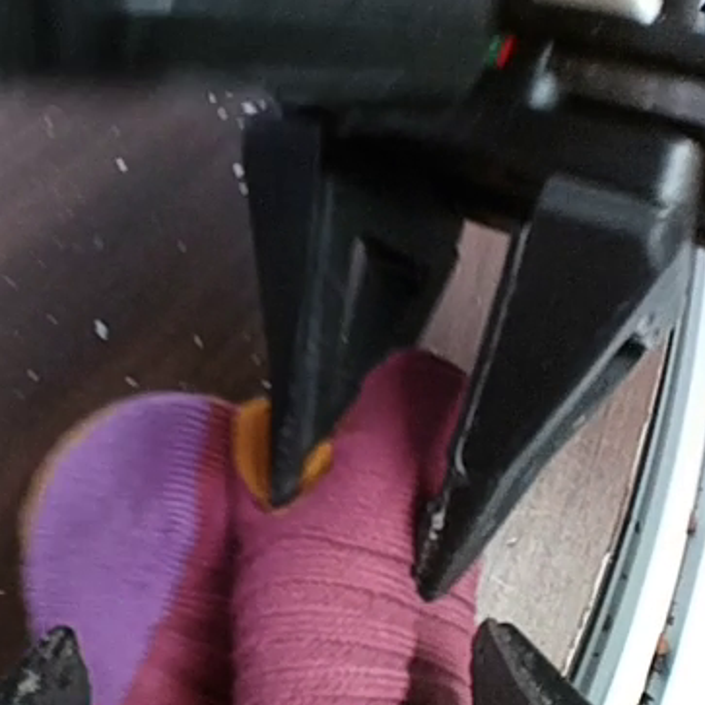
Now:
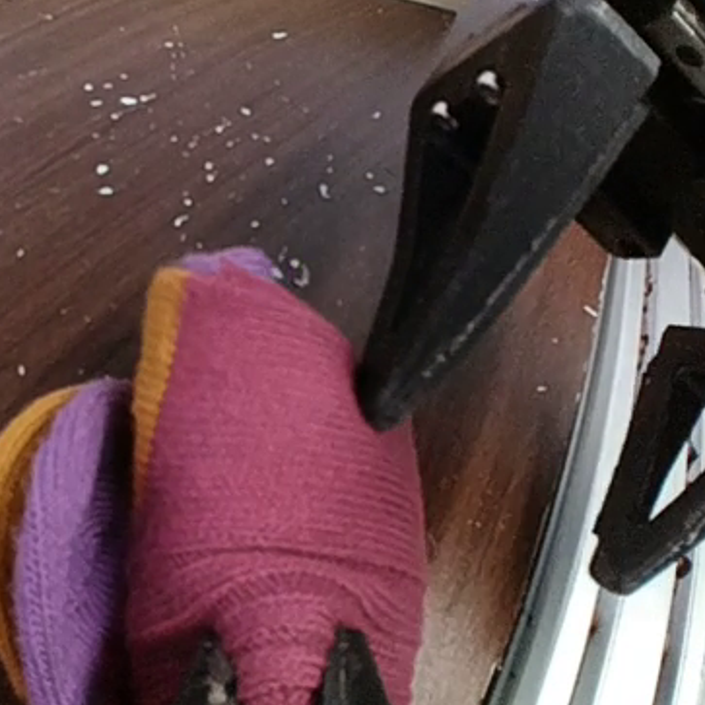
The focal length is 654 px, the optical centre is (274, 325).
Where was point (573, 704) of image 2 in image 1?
[677, 597]
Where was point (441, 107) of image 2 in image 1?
moved
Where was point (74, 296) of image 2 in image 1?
[231, 284]
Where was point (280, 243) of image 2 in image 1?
hidden
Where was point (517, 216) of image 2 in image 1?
moved
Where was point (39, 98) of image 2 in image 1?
[169, 120]
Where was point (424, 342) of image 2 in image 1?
moved
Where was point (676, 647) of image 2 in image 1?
out of view
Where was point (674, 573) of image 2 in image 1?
out of view
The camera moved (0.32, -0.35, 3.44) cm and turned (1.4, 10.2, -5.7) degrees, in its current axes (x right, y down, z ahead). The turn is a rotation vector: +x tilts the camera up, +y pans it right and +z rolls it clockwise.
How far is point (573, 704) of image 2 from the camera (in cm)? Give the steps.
In image 1: (677, 597)
Lens distortion: too large to triangulate
Estimated depth ≈ 13.4 cm
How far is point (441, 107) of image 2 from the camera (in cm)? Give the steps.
In image 1: it moved, so can't triangulate
Estimated depth ≈ 13.0 cm
